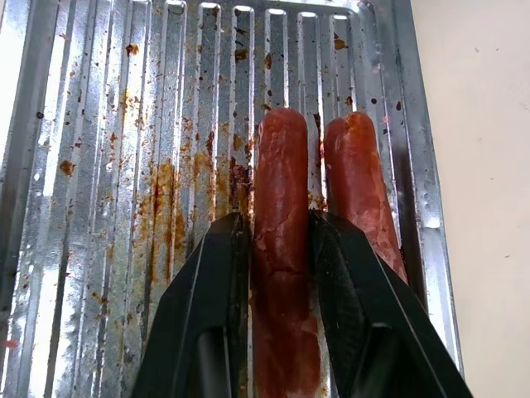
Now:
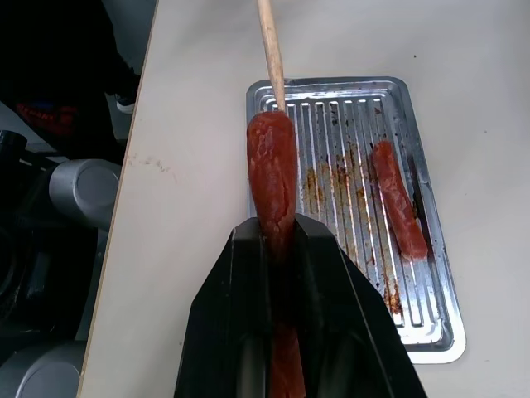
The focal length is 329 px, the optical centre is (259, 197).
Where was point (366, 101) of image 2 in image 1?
[317, 17]
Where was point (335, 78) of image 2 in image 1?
out of view
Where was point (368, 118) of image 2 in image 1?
[318, 57]
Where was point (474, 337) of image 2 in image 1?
out of view
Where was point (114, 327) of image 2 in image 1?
out of view
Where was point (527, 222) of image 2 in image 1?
out of view
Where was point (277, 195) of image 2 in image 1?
moved
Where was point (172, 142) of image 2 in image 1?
out of view
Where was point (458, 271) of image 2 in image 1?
out of view
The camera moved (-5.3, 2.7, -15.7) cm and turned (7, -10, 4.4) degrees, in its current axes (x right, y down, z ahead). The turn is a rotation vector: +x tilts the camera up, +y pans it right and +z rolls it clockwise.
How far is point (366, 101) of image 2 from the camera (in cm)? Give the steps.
Same point in image 1: (317, 17)
Lens distortion: small
Corrected for the turn = (317, 17) rotated by (-7, 10, -4.4) degrees = (361, 54)
Disparity in y = 54 - 101 = -47 px
Pixels from centre = 54 - 197 = -143 px
Depth = (focal length * move down - pixels from centre * move ahead) / disparity = (329 * 2.7 - (-143) * (-15.7)) / (-47) = (888.3 - 2245.1) / (-47) = -1356.8 / (-47) = 28.9 cm
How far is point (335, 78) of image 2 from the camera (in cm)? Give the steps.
Same point in image 1: out of view, so can't triangulate
Estimated depth ~ 29.1 cm
